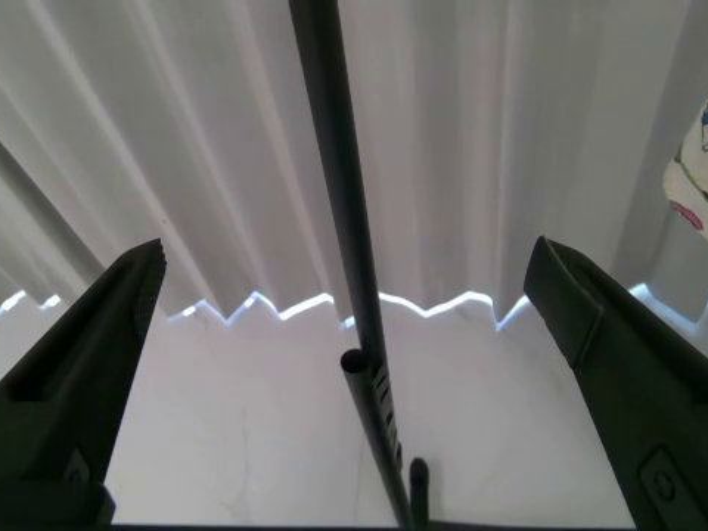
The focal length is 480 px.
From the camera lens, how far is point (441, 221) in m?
1.121

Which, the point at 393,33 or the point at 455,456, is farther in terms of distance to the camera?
the point at 455,456

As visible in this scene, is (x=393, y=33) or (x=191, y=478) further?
(x=191, y=478)

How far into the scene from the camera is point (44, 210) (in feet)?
4.071

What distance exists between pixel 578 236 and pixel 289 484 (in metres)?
0.851

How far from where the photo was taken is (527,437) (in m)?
1.077

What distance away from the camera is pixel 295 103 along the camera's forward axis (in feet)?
3.008

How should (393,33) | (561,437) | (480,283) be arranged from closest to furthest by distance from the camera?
1. (393,33)
2. (561,437)
3. (480,283)

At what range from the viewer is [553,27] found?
791 mm

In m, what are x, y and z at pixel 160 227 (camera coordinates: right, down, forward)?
(-0.505, -0.098, 1.198)

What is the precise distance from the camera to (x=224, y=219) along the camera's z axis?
1182 millimetres

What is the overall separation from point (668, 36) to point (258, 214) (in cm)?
83.3

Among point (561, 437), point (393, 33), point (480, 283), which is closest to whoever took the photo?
point (393, 33)

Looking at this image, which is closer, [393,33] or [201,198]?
[393,33]

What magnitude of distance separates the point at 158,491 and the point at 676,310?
131.0 cm

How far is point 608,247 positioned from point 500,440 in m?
0.489

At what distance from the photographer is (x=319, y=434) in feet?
3.738

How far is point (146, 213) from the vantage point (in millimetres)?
1175

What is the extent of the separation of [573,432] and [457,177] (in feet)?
1.976

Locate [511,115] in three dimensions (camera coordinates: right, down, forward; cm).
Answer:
(28.3, -27.4, 90.4)

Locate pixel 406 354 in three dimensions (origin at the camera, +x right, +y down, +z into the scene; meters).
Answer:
(0.130, 0.231, 1.255)

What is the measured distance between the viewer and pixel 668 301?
1.205 meters

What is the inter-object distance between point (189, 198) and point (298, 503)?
2.450 ft
